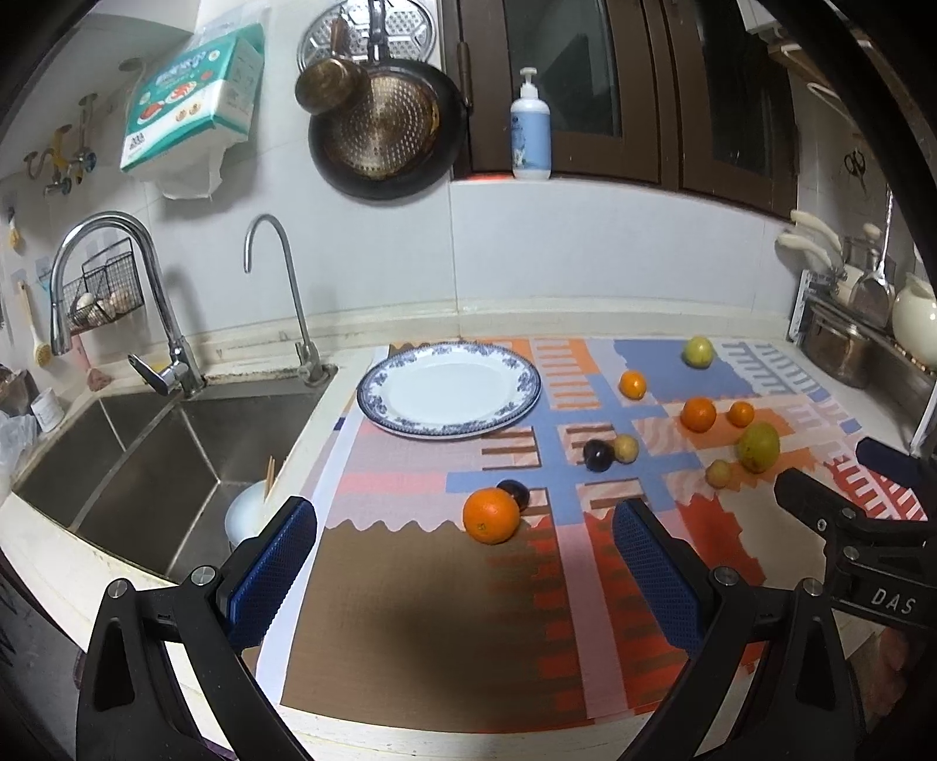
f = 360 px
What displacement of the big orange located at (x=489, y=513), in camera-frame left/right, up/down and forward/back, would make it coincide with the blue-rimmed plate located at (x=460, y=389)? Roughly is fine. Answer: Left 2 cm, up 9 cm, forward 20 cm
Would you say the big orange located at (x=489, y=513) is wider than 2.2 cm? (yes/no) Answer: Yes
